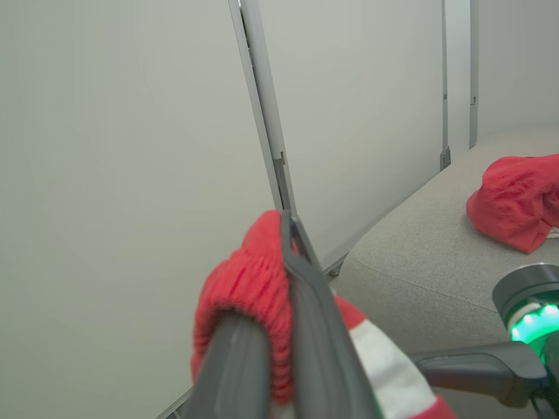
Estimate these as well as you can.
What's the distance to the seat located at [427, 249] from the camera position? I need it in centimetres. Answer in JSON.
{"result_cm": 47.4}
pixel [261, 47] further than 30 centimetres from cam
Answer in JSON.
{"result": true}
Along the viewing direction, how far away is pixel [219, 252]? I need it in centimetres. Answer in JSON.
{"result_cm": 65.7}
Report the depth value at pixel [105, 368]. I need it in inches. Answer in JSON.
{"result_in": 20.8}
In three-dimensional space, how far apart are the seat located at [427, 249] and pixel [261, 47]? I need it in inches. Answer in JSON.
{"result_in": 21.9}
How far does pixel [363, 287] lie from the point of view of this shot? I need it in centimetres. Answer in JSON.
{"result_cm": 50.8}
